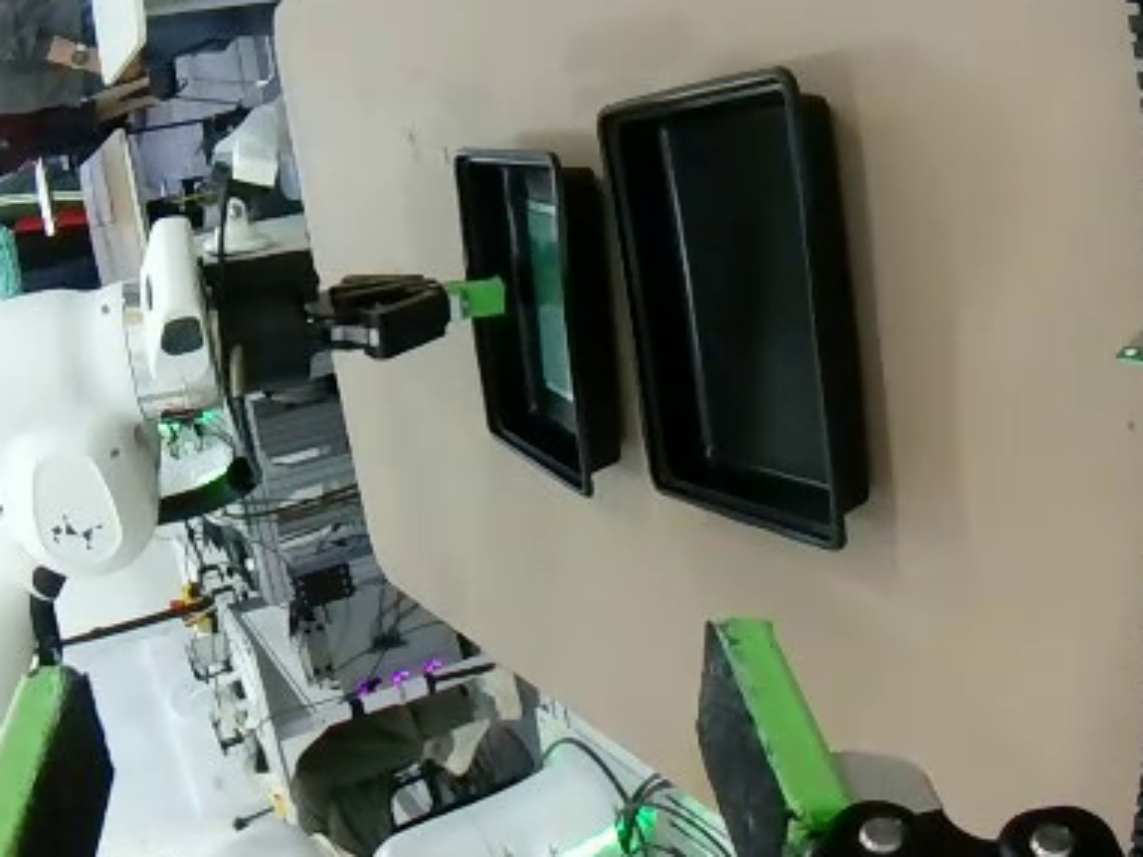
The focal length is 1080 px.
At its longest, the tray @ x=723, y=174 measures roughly 19.0 cm.
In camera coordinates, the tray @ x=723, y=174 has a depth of 46.1 cm.
